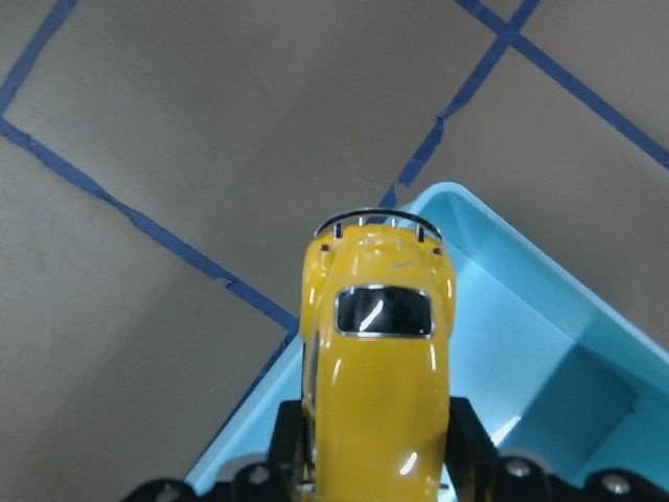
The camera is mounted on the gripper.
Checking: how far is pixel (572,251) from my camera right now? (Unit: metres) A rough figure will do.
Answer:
0.33 metres from the camera.
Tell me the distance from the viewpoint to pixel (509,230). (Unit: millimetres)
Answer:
233 millimetres from the camera.
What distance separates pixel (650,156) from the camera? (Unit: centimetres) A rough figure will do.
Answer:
33 centimetres from the camera.
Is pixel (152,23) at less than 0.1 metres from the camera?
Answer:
nope
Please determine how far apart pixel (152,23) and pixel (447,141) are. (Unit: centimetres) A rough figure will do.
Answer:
Close to 20 centimetres.
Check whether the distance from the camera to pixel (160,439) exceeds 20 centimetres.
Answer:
yep
